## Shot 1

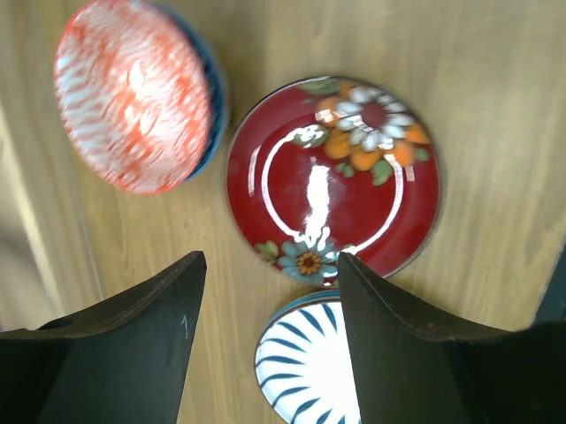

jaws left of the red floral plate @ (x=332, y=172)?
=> Yes
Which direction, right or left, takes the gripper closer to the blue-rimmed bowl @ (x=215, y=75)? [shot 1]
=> left
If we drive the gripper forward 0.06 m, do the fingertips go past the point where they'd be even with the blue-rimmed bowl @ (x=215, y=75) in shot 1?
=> No
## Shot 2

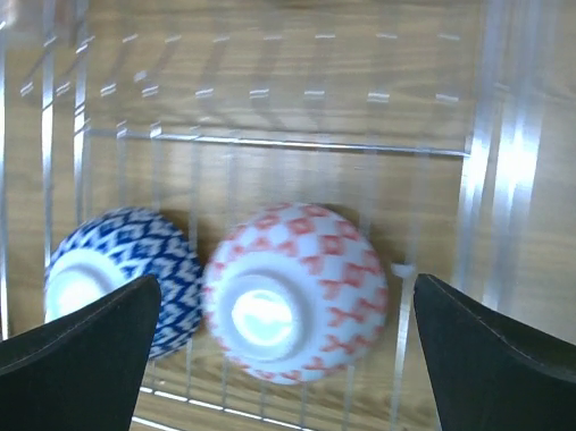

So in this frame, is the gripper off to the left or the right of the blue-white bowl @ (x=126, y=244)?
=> right
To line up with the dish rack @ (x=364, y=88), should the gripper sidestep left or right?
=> right
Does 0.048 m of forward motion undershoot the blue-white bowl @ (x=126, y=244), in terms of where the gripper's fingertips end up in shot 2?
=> Yes
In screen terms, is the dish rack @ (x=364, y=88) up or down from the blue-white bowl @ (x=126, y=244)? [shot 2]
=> up
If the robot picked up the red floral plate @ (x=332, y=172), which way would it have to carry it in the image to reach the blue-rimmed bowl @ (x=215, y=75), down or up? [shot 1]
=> up
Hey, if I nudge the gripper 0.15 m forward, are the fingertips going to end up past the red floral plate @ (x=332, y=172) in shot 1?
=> Yes
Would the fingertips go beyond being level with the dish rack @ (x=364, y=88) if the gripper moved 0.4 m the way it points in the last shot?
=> Yes
